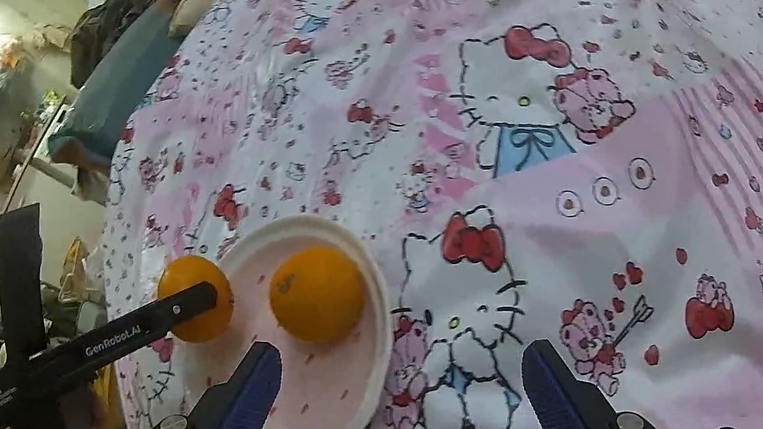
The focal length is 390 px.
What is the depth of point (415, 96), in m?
0.296
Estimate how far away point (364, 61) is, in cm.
36.1
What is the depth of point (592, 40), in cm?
21.9
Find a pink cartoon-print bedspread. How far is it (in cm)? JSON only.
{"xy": [605, 106], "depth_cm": 19.8}
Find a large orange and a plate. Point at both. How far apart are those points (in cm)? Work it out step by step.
Large orange: at (317, 288), depth ≈ 22.4 cm
Plate: at (331, 383), depth ≈ 24.6 cm
Difference across the image ≈ 6.8 cm
Depth difference = 24.6 - 22.4 = 2.2 cm
Distance = √(difference across the image² + depth difference²) = √(6.8² + 2.2²) = 7.1 cm
